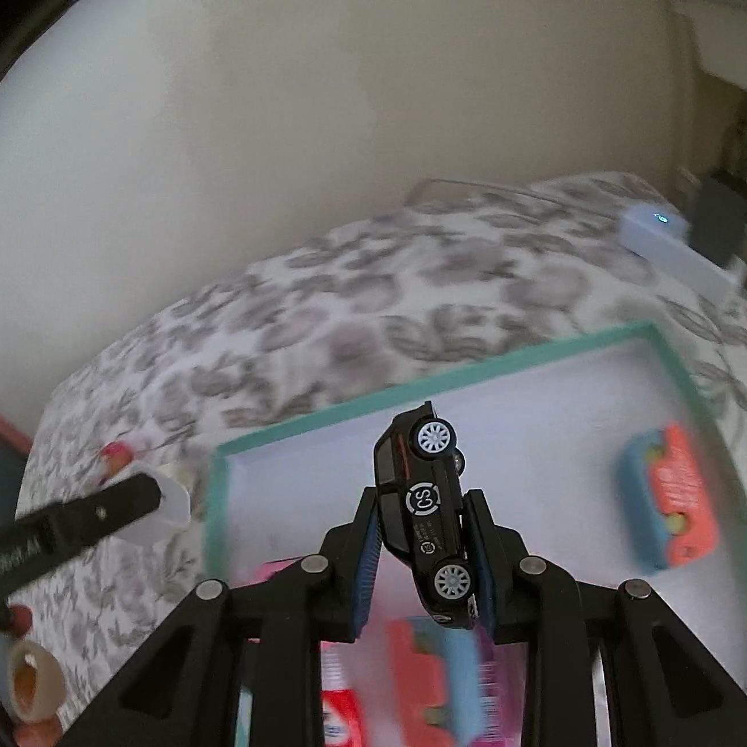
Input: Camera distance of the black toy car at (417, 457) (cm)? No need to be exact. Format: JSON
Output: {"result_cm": 11}
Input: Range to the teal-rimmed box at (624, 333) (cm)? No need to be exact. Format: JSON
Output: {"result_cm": 18}
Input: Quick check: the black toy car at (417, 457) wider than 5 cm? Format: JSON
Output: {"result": false}
